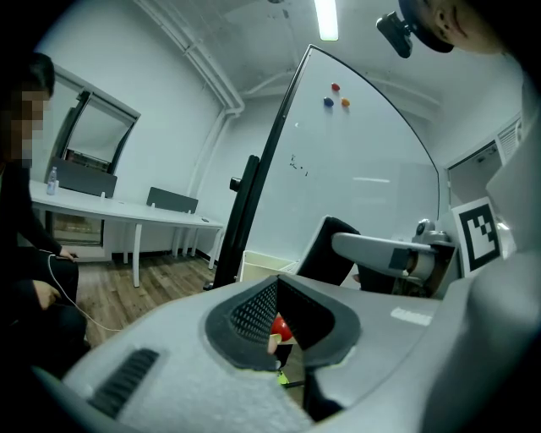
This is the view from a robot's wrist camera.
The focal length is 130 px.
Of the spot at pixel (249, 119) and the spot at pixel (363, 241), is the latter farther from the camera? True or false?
False

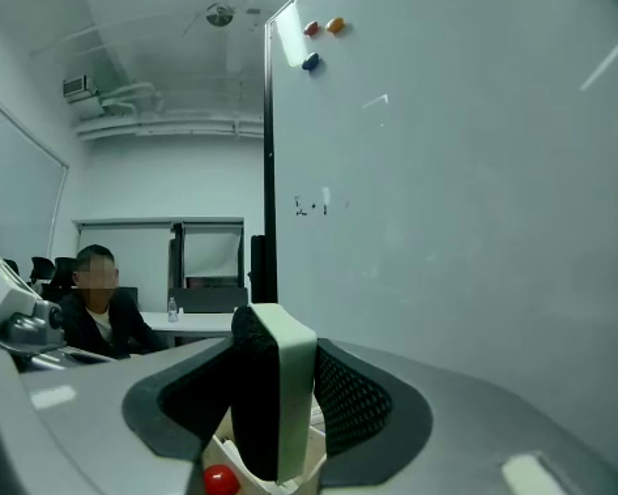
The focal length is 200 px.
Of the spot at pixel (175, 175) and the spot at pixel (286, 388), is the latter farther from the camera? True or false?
False

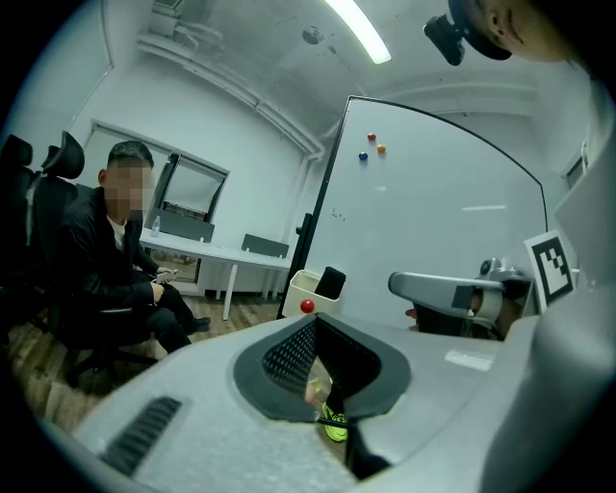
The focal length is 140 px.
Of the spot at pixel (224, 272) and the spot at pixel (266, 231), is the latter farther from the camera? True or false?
True

